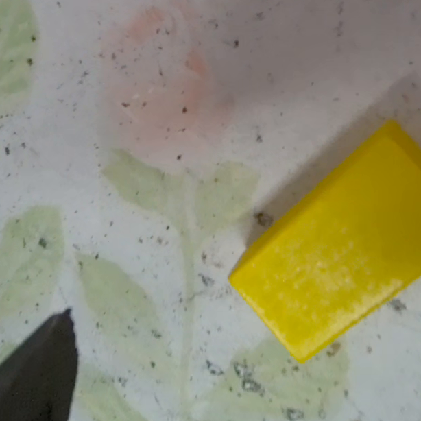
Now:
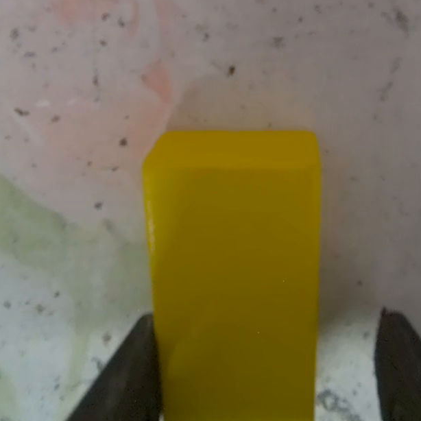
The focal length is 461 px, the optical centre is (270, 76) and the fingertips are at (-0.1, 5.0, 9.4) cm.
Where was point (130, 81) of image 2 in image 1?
[180, 68]
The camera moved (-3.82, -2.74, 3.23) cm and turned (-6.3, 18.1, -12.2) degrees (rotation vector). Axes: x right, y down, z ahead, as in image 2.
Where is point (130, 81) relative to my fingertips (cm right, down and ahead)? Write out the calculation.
Match in image 1: (180, 68)
Lens distortion: small
Corrected for the turn = (180, 68) rotated by (6.3, -18.1, 12.2) degrees = (22, -26)
Shift in x = 22 - 130 = -108 px
Pixels from centre = 22 - 270 = -248 px
Depth = (focal length * move right - pixels from centre * move ahead) / shift = (461 * (-3.82) - (-248) * 3.23) / (-108) = (-1761.02 - (-801.04)) / (-108) = -959.98 / (-108) = 8.9 cm
Right of the camera = (x - centre x) * depth / focal length = (130 - 270) * 8.9 / 461 = -2.7 cm
Down from the camera = (y - centre y) * depth / focal length = (81 - 76) * 8.9 / 461 = 0.1 cm
Offset = (right, down, depth) - fingertips = (-2.7, 0.1, 8.9) - (-0.1, 5.0, 9.4) = (-2.6, -4.9, -0.5) cm
Between the fingers? no
